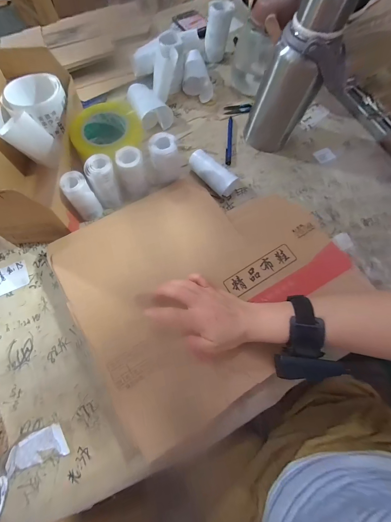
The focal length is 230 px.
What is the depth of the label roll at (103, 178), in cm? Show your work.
Opposite edges: (94, 154), (111, 209)
Real size across the view: about 10.1 cm
Size in the image = sqrt((111 - 94)^2 + (209 - 154)^2) = 58 px
Distance from the camera = focal length * real size / size in the image = 230 * 10.1 / 58 = 40.1 cm
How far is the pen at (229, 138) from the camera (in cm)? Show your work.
Opposite edges: (230, 117), (228, 166)
Real size across the view: about 10.6 cm
Size in the image = sqrt((230 - 228)^2 + (166 - 117)^2) = 49 px
Distance from the camera = focal length * real size / size in the image = 230 * 10.6 / 49 = 49.8 cm
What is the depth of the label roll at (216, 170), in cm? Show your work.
Opposite edges: (191, 154), (233, 191)
Real size across the view: about 10.8 cm
Size in the image = sqrt((233 - 191)^2 + (191 - 154)^2) = 56 px
Distance from the camera = focal length * real size / size in the image = 230 * 10.8 / 56 = 44.4 cm
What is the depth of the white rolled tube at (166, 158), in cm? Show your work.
Opposite edges: (158, 132), (170, 182)
Real size across the view: about 9.2 cm
Size in the image = sqrt((170 - 158)^2 + (182 - 132)^2) = 51 px
Distance from the camera = focal length * real size / size in the image = 230 * 9.2 / 51 = 41.5 cm
